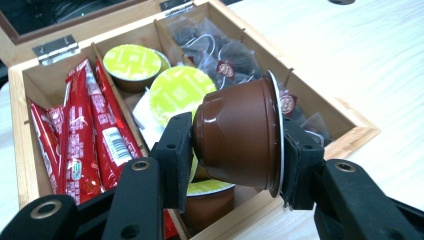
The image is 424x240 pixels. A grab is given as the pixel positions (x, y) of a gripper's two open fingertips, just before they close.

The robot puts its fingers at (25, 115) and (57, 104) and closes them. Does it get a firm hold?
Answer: Yes

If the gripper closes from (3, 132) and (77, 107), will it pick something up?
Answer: No

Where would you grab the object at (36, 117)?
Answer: [[20, 120], [58, 104]]

